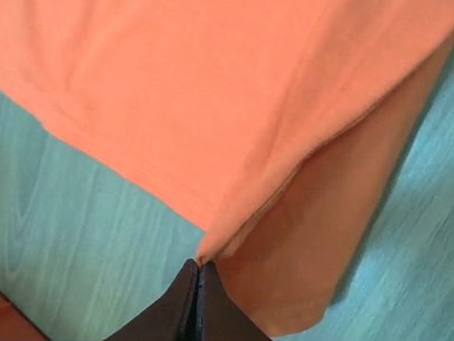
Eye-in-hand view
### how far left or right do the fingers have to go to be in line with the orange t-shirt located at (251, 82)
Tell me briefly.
It's 0.9 in to the right.

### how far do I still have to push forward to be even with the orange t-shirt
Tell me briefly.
Close to 4.1 in.

